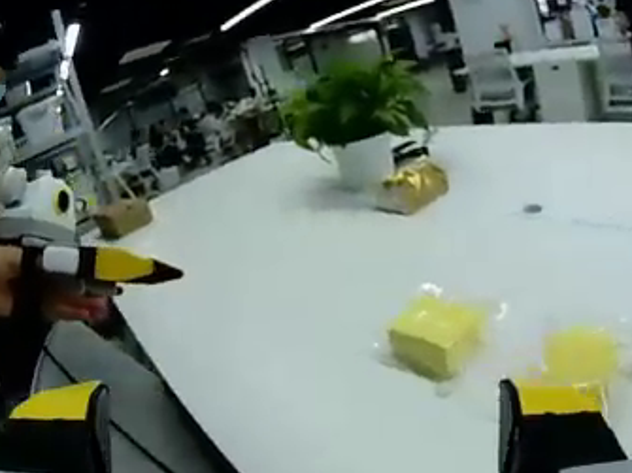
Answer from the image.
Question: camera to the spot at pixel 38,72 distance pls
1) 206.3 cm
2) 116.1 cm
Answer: 1

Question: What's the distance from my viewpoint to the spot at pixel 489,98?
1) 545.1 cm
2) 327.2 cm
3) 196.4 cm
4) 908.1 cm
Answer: 2

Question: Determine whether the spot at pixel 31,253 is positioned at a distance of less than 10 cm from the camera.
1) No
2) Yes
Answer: 1

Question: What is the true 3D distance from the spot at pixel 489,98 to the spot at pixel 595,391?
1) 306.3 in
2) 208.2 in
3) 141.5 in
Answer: 3

